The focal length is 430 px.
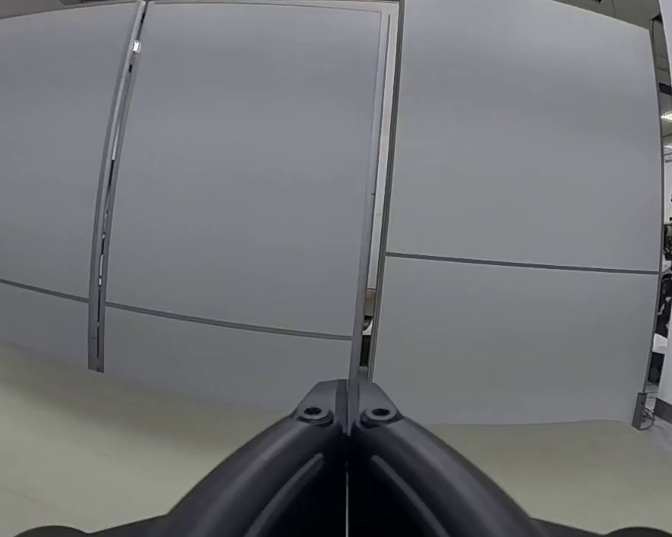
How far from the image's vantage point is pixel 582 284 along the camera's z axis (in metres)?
1.463

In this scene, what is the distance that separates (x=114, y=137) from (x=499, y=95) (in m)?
1.463

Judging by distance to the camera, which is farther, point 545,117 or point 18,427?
point 545,117

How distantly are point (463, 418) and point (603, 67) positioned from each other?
1.503 metres

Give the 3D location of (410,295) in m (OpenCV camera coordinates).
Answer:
(0.252, 0.096, 1.459)

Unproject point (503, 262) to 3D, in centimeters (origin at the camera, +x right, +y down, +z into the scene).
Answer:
(59.1, -1.1, 145.5)

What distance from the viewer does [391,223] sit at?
1.445 m

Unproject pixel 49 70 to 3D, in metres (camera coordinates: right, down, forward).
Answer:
(-1.227, -0.790, 1.430)

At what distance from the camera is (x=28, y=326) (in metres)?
1.491

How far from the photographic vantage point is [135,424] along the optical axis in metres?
0.874

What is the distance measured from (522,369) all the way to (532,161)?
0.767 metres

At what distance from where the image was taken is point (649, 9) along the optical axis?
213.76 inches

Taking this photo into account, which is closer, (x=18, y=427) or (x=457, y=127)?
(x=18, y=427)

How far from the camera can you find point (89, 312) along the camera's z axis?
1.484m

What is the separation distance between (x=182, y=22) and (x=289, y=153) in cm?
70.9

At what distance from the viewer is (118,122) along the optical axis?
1.451 meters

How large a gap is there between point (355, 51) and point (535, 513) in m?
1.487

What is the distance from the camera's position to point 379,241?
1481 millimetres

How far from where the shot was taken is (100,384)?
3.454 feet

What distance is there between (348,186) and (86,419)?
41.97 inches
